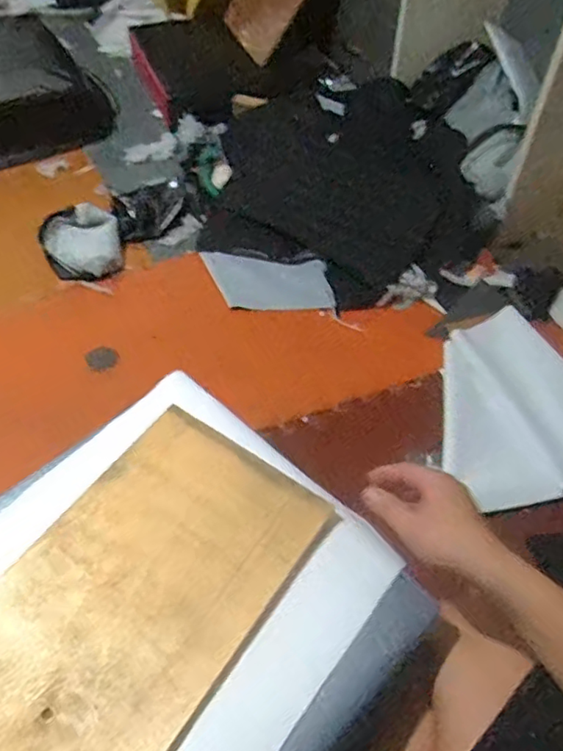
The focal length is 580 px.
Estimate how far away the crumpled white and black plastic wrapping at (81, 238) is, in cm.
123.8
